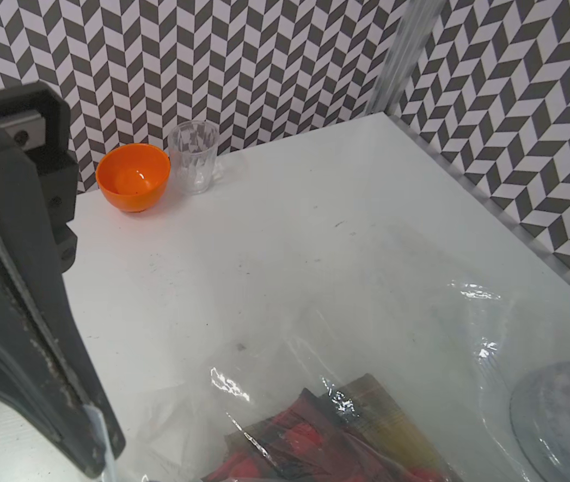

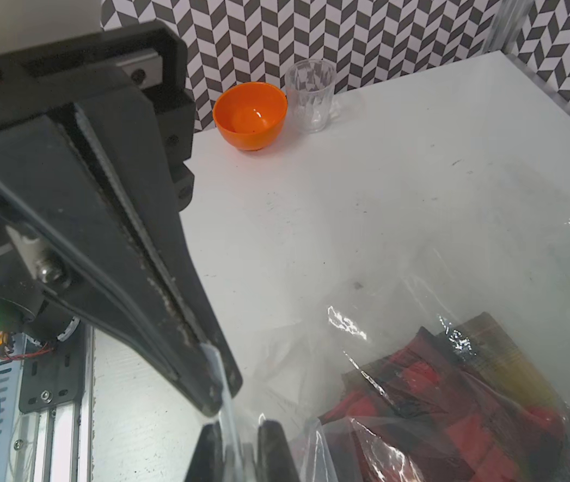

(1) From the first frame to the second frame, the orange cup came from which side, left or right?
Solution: left
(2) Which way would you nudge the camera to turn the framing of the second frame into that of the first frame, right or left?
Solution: right
